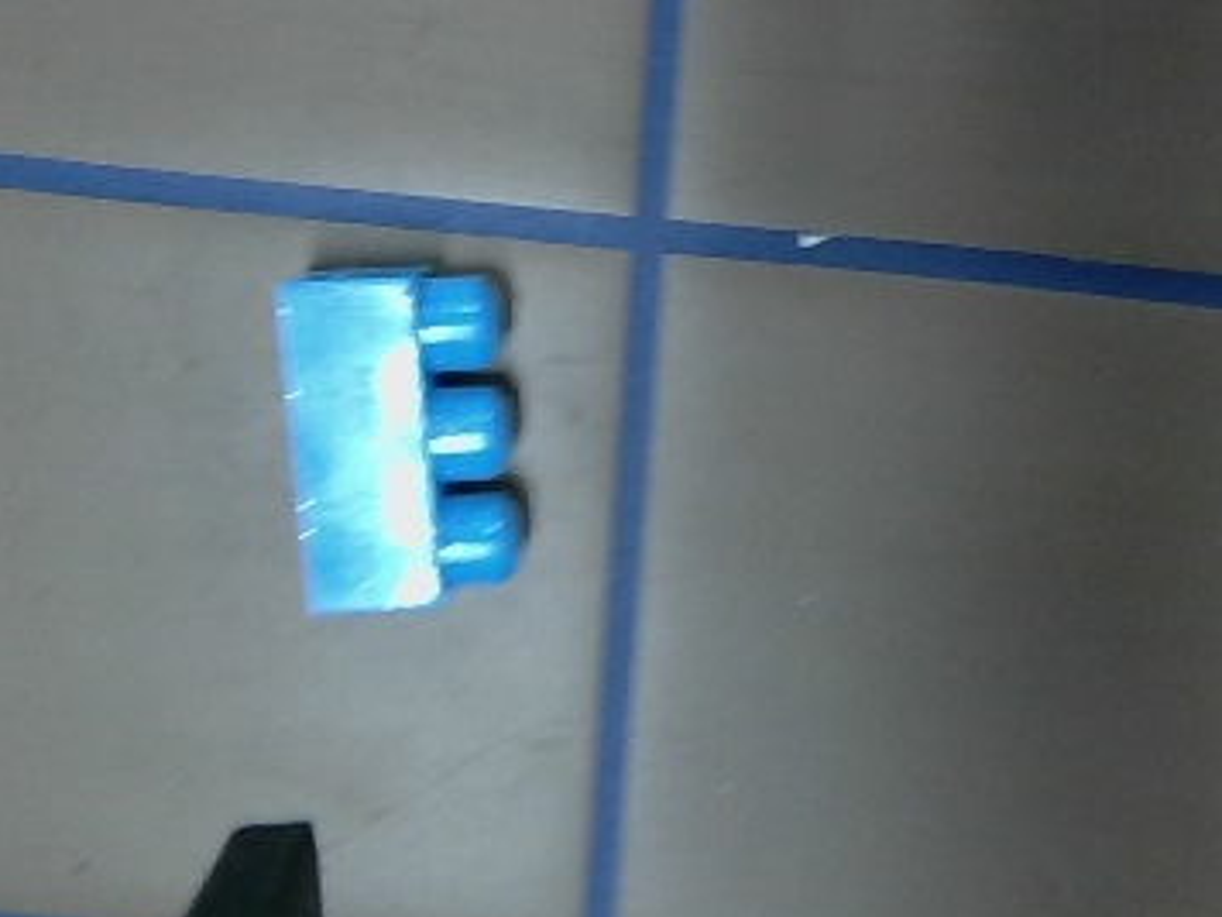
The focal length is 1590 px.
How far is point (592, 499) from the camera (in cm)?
47.3
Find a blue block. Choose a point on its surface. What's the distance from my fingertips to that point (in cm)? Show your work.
Where the fingertips would meet: at (815, 849), depth ≈ 16.0 cm
Blue block: at (389, 427), depth ≈ 44.0 cm
Forward = object depth - fingertip depth = 44.0 - 16.0 = 28.0 cm
Right of the fingertips ≈ -9.6 cm
Down from the fingertips ≈ -1.6 cm
Total distance = sqrt(forward^2 + right^2 + down^2) = sqrt(28.0^2 + (-9.6)^2 + (-1.6)^2) = 29.6 cm
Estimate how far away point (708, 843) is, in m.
0.485
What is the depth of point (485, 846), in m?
0.485
